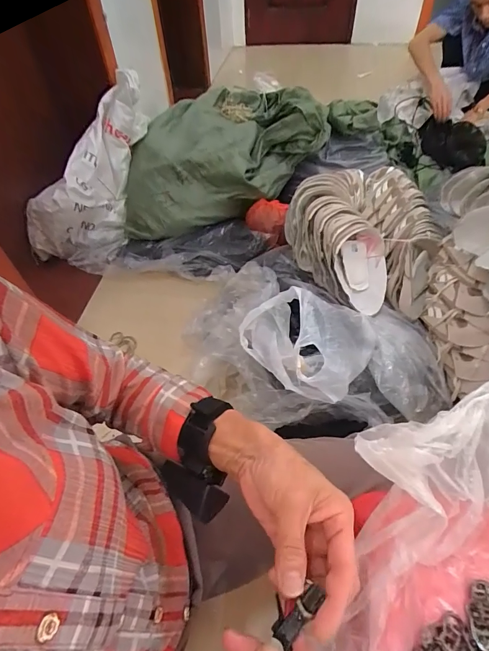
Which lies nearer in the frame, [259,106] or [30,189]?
[30,189]

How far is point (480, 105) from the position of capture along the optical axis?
1.509 meters

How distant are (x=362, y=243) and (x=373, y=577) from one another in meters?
0.801

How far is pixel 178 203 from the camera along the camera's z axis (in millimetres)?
1349

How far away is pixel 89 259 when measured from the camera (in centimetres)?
134.3

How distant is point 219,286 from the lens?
1.258 metres

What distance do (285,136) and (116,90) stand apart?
62.2 cm

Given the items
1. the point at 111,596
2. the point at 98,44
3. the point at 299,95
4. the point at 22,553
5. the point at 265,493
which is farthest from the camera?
the point at 299,95

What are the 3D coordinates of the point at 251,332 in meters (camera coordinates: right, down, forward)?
(0.017, 0.015, 0.844)

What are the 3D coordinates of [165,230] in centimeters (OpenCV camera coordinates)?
(-30.0, -36.4, 136.2)

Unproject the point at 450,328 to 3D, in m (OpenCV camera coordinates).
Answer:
(0.469, 0.008, 0.814)

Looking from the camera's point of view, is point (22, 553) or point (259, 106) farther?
point (259, 106)

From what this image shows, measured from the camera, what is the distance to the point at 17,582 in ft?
0.613

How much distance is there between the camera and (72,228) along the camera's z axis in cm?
127.7

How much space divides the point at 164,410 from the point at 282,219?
94.5 cm

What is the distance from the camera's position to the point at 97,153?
3.947ft

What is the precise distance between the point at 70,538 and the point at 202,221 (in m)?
1.212

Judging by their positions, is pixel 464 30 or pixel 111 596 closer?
pixel 111 596

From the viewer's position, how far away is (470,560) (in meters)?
0.311

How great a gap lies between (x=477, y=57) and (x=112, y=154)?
1.850m

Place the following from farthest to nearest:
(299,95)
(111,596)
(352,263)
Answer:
(299,95) > (352,263) > (111,596)

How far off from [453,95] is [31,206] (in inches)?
76.71

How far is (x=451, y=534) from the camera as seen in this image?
0.284m
